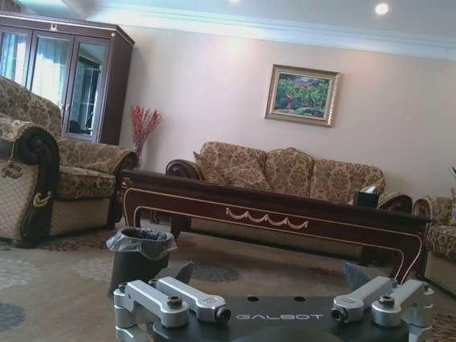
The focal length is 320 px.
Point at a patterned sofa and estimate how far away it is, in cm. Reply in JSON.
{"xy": [282, 173], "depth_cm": 350.3}
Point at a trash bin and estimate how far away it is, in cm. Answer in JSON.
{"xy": [139, 256], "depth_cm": 121.4}
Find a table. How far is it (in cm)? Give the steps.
Location: (274, 217)
Edges: (122, 191), (423, 252)
Apparent size = √((423 - 122)² + (252 - 191)²) = 307 px
Real size ≈ 169.5 cm
Distance = focal length · real size / apparent size = 320 · 169.5 / 307 = 176.7 cm
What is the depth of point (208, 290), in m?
1.528
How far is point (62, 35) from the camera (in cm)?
363.1
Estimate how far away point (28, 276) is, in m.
1.345
